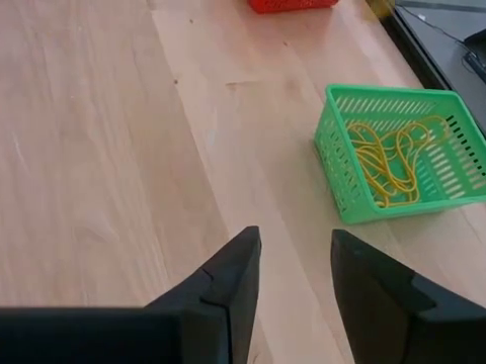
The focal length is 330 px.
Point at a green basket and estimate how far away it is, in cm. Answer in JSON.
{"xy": [407, 151], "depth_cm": 33.5}
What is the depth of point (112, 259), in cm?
20.7
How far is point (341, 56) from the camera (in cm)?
38.2
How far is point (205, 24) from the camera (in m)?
0.334
